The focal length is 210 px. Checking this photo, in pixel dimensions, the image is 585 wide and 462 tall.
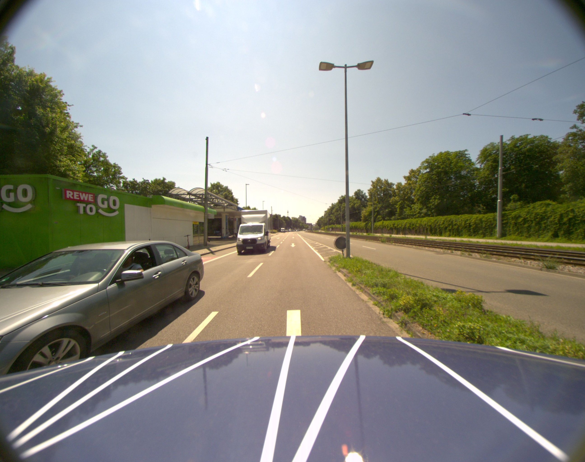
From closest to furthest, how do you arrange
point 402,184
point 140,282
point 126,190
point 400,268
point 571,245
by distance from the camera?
point 140,282 → point 400,268 → point 571,245 → point 126,190 → point 402,184

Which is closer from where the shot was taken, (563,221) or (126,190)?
(563,221)

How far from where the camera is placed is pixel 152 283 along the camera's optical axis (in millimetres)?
3333

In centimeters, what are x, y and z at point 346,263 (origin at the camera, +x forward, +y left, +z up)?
(838, -214, -122)

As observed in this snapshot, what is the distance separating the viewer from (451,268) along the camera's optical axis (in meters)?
8.31

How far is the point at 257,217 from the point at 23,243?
11473 mm

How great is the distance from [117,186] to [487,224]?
6089cm

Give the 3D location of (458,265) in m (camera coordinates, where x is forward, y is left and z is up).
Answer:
(8.95, -7.16, -1.41)

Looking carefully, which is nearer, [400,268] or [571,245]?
[400,268]

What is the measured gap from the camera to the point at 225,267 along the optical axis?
9.67 meters

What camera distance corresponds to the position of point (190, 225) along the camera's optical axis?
774 inches

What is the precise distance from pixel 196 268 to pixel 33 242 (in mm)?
8438

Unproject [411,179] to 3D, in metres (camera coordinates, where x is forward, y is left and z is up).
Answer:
(49.11, -28.09, 12.87)

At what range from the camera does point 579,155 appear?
1853 centimetres

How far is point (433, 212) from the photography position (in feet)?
112

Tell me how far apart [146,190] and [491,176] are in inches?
2440

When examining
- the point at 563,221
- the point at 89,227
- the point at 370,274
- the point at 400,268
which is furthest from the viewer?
the point at 563,221

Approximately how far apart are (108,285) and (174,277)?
1320mm

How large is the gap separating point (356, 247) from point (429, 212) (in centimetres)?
2974

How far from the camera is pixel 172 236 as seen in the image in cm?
1680

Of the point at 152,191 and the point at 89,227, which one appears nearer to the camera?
the point at 89,227

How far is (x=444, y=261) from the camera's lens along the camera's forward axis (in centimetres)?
1020

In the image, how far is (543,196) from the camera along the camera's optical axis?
1013 inches
